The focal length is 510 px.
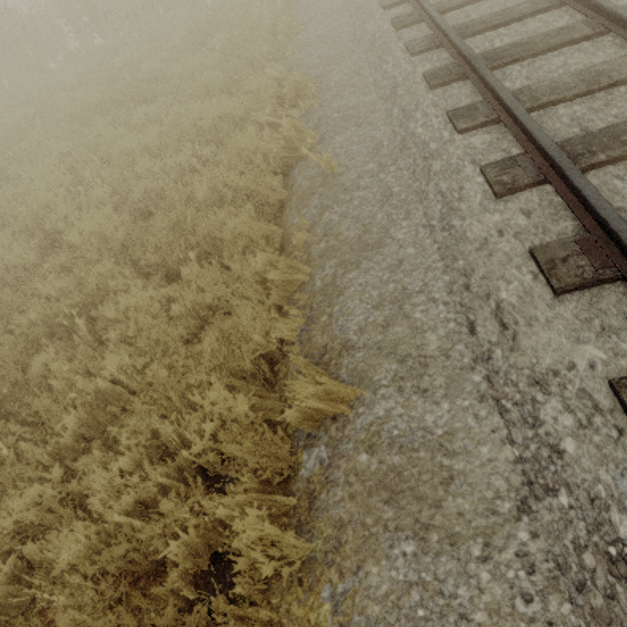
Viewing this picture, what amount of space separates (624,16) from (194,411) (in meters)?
5.72

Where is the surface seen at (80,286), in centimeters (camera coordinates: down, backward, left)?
(-26, -558, 245)

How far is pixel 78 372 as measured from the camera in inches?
191

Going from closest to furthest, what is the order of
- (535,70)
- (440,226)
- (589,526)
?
1. (589,526)
2. (440,226)
3. (535,70)

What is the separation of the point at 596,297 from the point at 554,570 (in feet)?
5.46

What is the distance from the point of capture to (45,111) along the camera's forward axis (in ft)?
41.5

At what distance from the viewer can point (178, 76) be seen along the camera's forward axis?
1061cm

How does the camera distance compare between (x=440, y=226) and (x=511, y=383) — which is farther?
(x=440, y=226)

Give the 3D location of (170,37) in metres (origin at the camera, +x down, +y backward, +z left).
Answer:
(-6.95, -13.71, 3.57)

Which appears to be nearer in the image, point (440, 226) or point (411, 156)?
point (440, 226)

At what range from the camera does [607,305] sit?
117 inches

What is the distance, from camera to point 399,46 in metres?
7.26

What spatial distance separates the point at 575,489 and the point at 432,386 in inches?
40.8

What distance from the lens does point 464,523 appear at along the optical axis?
2.47m

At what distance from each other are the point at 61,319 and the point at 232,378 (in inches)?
114

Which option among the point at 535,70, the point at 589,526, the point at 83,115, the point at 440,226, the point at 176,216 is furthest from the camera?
the point at 83,115

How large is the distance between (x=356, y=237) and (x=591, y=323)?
2206 millimetres

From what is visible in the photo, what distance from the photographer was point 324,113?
22.6 ft

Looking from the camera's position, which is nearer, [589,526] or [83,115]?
[589,526]

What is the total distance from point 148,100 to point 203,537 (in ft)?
28.9

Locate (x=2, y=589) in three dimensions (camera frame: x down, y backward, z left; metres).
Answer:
(1.83, -3.35, 2.04)

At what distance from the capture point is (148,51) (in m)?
12.9

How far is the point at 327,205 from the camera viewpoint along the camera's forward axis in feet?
17.2
